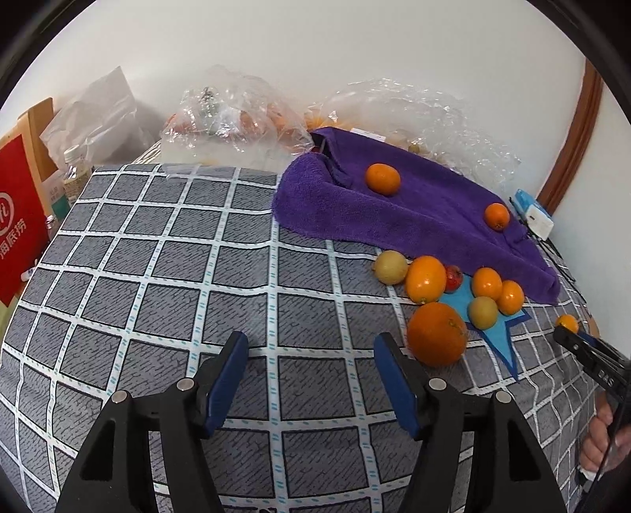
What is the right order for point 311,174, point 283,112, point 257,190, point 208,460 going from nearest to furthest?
point 208,460 → point 311,174 → point 257,190 → point 283,112

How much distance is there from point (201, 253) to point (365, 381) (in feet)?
0.425

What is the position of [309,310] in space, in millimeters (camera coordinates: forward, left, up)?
(141, 2, -21)

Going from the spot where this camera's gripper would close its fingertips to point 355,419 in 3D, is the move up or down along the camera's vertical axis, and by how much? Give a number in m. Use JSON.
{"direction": "down", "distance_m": 0.036}

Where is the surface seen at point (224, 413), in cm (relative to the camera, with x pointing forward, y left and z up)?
(6.8, 3.0, -4.7)

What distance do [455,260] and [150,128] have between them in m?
0.610

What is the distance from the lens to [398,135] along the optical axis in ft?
1.191

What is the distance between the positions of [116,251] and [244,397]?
0.137 m

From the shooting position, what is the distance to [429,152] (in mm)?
350

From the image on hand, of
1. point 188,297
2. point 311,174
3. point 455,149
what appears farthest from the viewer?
point 455,149

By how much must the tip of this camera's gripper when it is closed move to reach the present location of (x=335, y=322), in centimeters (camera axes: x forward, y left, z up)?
(0.9, -1.4, 0.6)

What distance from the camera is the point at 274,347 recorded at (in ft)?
0.395

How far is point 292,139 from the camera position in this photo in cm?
24.7

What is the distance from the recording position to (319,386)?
0.111 m

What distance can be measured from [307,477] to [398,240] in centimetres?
17.2

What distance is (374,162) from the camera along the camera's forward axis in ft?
1.028

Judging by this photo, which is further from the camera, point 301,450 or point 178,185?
point 178,185

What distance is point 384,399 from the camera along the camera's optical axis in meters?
0.113

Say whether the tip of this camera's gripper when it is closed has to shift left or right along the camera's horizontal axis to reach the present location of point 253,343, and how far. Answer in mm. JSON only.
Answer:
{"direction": "left", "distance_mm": 30}

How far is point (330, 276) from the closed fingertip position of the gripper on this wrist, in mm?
48

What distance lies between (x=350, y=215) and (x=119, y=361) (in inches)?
6.99

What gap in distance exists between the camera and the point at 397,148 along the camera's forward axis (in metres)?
0.312

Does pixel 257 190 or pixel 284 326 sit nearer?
pixel 284 326

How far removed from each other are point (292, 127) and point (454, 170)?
0.942ft

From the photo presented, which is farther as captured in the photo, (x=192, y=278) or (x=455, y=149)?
(x=455, y=149)

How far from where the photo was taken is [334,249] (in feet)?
0.599

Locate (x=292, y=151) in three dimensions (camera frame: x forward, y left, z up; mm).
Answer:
(240, 21, 133)
